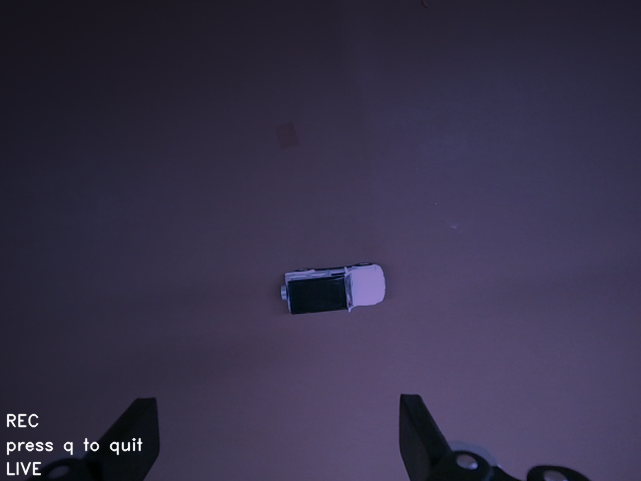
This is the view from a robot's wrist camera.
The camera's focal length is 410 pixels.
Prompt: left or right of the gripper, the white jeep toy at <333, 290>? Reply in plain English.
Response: Right.

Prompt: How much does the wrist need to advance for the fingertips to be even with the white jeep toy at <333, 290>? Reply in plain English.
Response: 13 in from the fingertips.

